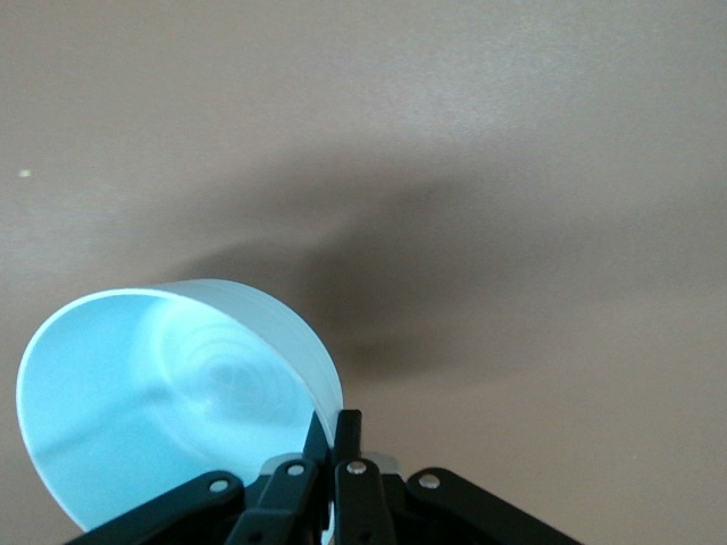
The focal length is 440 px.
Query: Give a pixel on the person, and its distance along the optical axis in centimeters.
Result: There isn't a person in this view.
Query: Point to a blue bowl.
Result: (172,397)
